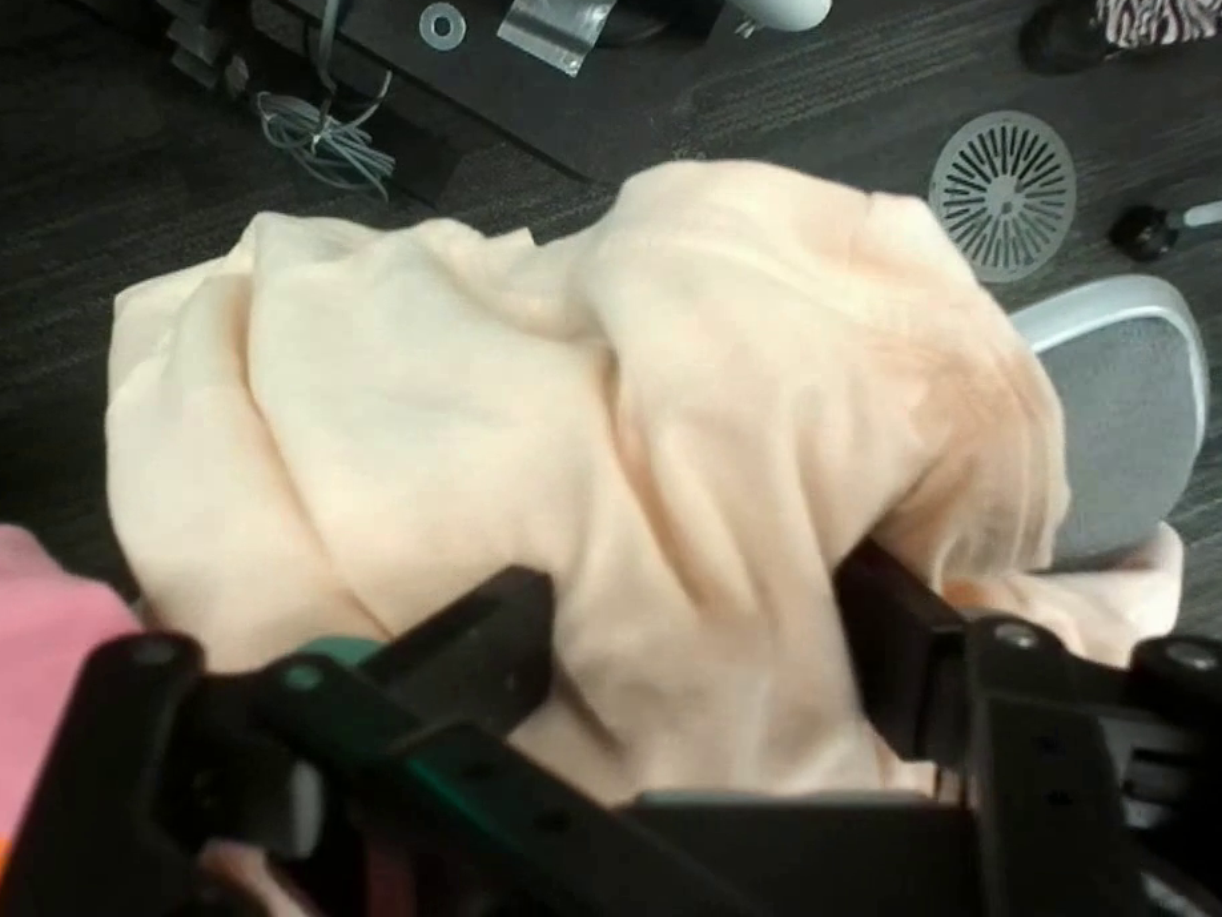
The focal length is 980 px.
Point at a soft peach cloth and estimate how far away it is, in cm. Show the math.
Location: (708, 389)
Endpoints: (111, 501), (1062, 465)
Apparent size = √((1062 − 111)² + (501 − 465)²) = 952 px
Physical size ≈ 14.6 cm
Distance = focal length × physical size ÷ apparent size = 980 × 14.6 ÷ 952 = 15.0 cm
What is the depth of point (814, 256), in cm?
15.0
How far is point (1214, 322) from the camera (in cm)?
144.2
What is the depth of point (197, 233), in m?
1.147
